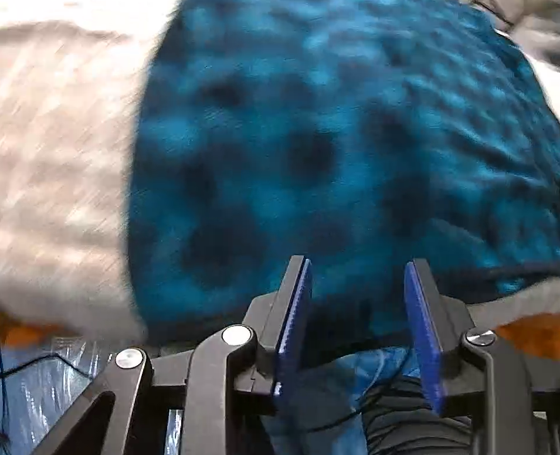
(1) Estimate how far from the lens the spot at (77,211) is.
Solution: ~7.2 in
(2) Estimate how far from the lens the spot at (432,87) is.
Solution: ~12.6 in
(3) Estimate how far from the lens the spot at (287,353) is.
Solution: ~3.2 in
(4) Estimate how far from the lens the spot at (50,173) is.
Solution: ~7.4 in
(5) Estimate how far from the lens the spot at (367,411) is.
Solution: ~16.6 in
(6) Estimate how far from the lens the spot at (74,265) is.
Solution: ~6.8 in
